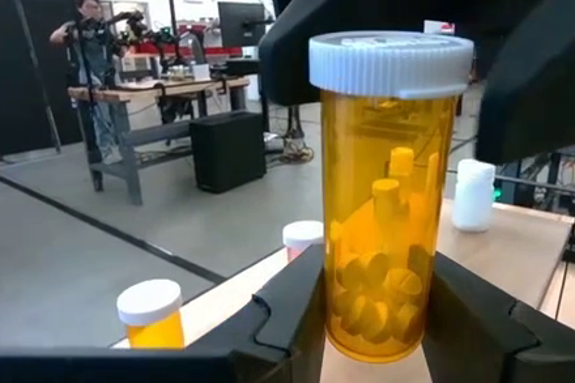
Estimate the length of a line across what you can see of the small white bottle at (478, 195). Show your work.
True size ≈ 3.7 cm
Endpoints: (453, 192), (495, 198)
Size in pixels = sqrt((495 - 453)^2 + (198 - 192)^2) = 42 px
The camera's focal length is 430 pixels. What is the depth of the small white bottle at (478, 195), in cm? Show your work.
Distance from the camera = focal length * true size / size in pixels = 430 * 3.7 / 42 = 37.9 cm
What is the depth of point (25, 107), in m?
4.111
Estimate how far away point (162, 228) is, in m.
2.748
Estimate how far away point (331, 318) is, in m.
0.091
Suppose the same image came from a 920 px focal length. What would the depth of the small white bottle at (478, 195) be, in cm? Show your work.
Distance from the camera = focal length * true size / size in pixels = 920 * 3.7 / 42 = 81.0 cm
